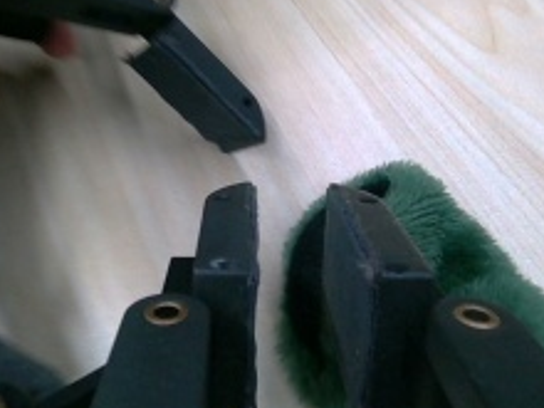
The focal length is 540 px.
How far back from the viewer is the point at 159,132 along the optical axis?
173 mm

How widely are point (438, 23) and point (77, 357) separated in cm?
15.9

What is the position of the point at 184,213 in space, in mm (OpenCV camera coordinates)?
(-26, 3, 159)

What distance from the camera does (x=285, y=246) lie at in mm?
152

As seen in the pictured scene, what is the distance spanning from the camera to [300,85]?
17.9cm

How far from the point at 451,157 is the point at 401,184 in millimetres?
52

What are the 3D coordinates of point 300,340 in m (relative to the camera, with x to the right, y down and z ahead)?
(0.006, 0.028, 0.112)

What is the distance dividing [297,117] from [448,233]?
77mm

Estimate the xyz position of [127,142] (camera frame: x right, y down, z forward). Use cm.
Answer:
(-4.7, -2.0, 17.2)

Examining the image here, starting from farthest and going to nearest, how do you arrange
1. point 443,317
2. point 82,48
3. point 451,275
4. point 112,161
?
point 82,48
point 112,161
point 451,275
point 443,317

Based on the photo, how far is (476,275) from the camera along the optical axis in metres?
0.103

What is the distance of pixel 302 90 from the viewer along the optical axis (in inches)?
7.02

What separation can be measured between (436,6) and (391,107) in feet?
0.161

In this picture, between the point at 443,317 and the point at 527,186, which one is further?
the point at 527,186

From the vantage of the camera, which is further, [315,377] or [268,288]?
[268,288]

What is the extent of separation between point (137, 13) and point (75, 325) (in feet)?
0.278

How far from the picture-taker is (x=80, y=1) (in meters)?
0.126

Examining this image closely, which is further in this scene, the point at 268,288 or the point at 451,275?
the point at 268,288

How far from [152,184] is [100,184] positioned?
0.054 feet

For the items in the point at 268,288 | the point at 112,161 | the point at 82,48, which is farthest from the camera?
the point at 82,48

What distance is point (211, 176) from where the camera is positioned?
164 mm

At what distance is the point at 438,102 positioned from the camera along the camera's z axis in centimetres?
17.4

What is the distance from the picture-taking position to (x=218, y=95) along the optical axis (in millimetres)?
144
